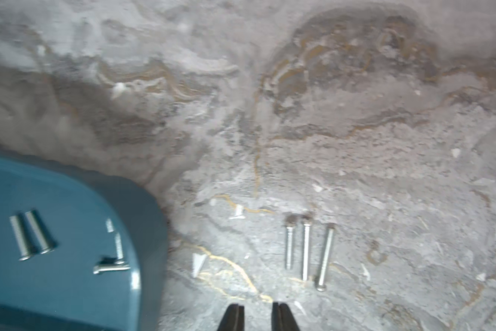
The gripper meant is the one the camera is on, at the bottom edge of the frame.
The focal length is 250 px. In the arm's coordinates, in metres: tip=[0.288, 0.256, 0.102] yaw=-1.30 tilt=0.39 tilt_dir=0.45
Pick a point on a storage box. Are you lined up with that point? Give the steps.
Storage box: at (32, 302)
Where the gripper would land: (272, 237)
Offset right in the image ≈ -0.191 m
Offset up in the image ≈ -0.056 m
Image right, in the arm's axes = (cos(yaw), sin(yaw)) = (cos(-1.30), sin(-1.30)) = (0.267, -0.964)
Image up, in the arm's axes = (-sin(yaw), cos(yaw)) = (0.964, 0.267)
Move = offset right × image right + offset up × image up = -0.191 × (0.267, -0.964) + (-0.056) × (0.964, 0.267) = (-0.105, 0.169) m
Target = tip + move = (0.288, 0.256) + (-0.105, 0.169) = (0.183, 0.425) m
Distance to move = √((-0.105)² + 0.169²) = 0.199 m
Lined up (within 0.02 m)? 0.199 ≥ 0.02, so no
